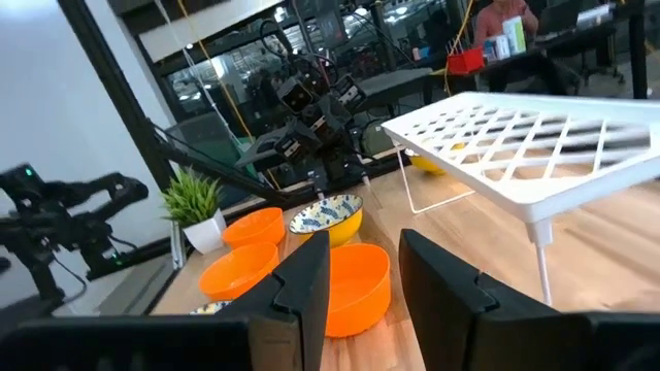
Q: Which way, up or down in its own camera frame, should the end effector shift to point directly at the orange bowl located at column 356, row 318?
A: Down
Q: Along the approach axis, how far is the orange bowl located at column 356, row 318 ahead of the jaws?
A: ~16.7 cm
